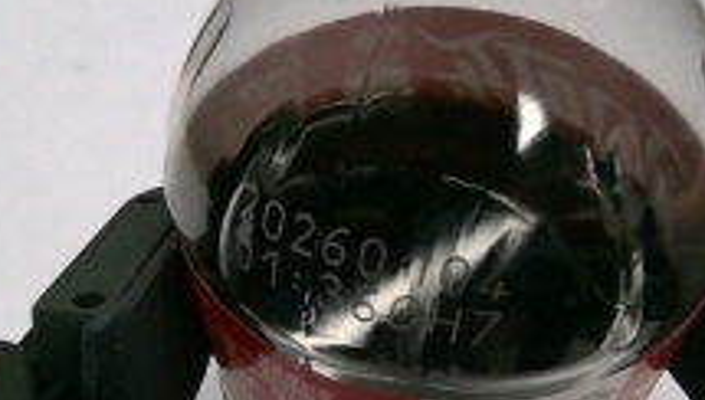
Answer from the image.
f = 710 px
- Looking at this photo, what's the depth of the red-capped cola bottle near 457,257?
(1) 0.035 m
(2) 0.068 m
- (2) 0.068 m
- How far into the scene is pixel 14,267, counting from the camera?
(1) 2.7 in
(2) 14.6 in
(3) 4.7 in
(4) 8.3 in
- (4) 8.3 in
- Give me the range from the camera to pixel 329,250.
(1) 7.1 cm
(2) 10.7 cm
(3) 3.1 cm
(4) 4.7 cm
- (1) 7.1 cm
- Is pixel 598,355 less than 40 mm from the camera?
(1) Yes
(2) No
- (2) No
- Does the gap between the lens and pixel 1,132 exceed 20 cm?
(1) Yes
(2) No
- (1) Yes
